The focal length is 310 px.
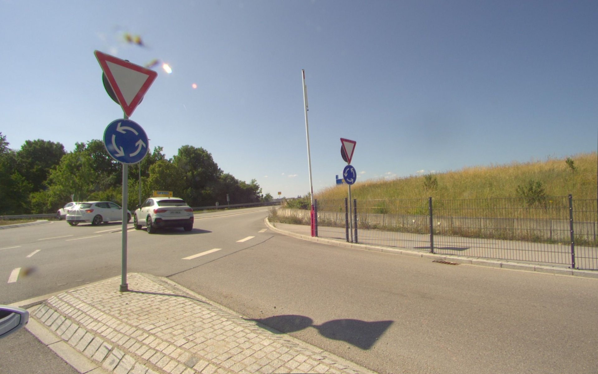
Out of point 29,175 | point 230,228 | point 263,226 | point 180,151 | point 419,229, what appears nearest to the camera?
point 419,229

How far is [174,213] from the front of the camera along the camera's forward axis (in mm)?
13021

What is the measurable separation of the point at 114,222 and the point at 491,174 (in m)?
24.9

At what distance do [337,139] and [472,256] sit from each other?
4602 millimetres

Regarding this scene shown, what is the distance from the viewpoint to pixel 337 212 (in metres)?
16.6

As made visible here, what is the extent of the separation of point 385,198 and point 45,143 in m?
65.1

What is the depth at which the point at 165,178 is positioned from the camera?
163 feet

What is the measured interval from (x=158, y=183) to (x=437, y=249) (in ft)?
158

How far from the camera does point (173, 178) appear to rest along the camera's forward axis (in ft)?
163

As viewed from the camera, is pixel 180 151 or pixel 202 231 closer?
pixel 202 231

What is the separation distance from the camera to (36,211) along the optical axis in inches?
1558

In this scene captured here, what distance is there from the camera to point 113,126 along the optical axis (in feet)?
13.1

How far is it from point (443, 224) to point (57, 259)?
12.5 meters

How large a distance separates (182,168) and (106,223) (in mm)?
43251

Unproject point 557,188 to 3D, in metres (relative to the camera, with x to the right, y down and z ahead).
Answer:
(11.78, -0.18, 13.94)

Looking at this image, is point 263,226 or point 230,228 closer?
point 230,228

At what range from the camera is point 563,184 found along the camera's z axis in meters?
13.4

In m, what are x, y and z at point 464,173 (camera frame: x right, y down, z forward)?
(11.70, -1.30, 21.72)

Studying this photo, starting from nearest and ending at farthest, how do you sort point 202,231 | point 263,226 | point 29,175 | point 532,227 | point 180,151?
point 532,227, point 202,231, point 263,226, point 29,175, point 180,151

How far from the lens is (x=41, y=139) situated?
5736cm

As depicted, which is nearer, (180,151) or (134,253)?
(134,253)

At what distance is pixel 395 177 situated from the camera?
1052 inches

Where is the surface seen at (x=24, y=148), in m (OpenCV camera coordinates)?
(-49.91, -7.68, 55.43)
